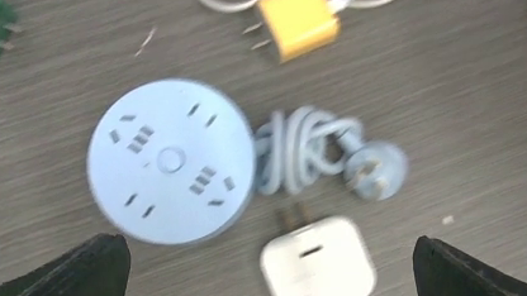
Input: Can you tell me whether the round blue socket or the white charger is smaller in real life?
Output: The white charger
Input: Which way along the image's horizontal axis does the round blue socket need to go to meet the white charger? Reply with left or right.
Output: Right
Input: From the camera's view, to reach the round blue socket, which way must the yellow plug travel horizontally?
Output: Left
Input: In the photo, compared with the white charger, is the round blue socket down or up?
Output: Up
